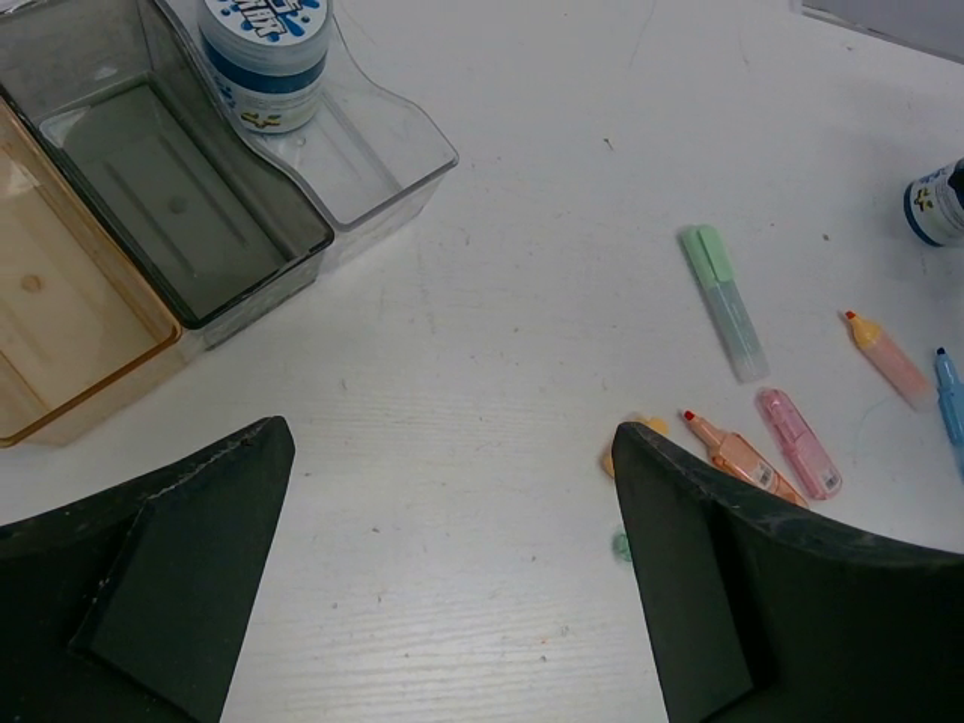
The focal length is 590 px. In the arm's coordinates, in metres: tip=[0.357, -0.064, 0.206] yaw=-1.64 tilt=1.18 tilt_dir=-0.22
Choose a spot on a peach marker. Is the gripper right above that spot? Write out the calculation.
Peach marker: pixel (871, 339)
Going straight down, the gripper lands at: (343, 485)
Error right in the image ~ 0.395 m
Error up in the image ~ 0.122 m
Image right, in the arm's axes = (cos(yaw), sin(yaw)) = (cos(-1.64), sin(-1.64)) = (-0.069, -0.998)
Image up, in the arm's axes = (-sin(yaw), cos(yaw)) = (0.998, -0.069)
Move = error right * image right + error up * image up = 0.395 * (-0.069, -0.998) + 0.122 * (0.998, -0.069) = (0.095, -0.403) m
Target = tip + move = (0.357, -0.064) + (0.095, -0.403) = (0.452, -0.467) m
Distance to move = sqrt(0.095**2 + (-0.403)**2) = 0.414 m
Lined up (within 0.02 m)? 0.414 >= 0.02, so no
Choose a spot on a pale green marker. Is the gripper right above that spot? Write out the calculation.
Pale green marker: pixel (704, 247)
Going straight down, the gripper lands at: (343, 485)
Error right in the image ~ 0.239 m
Error up in the image ~ 0.172 m
Image right, in the arm's axes = (cos(yaw), sin(yaw)) = (cos(-1.64), sin(-1.64)) = (-0.069, -0.998)
Image up, in the arm's axes = (-sin(yaw), cos(yaw)) = (0.998, -0.069)
Move = error right * image right + error up * image up = 0.239 * (-0.069, -0.998) + 0.172 * (0.998, -0.069) = (0.155, -0.250) m
Target = tip + move = (0.357, -0.064) + (0.155, -0.250) = (0.512, -0.314) m
Distance to move = sqrt(0.155**2 + (-0.250)**2) = 0.294 m
Lined up (within 0.02 m)? 0.294 >= 0.02, so no
